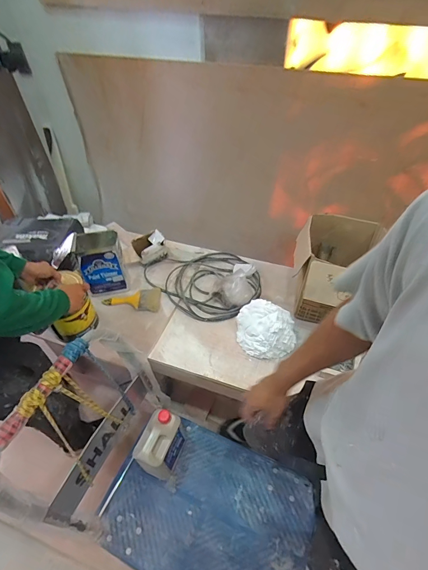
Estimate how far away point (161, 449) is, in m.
1.139
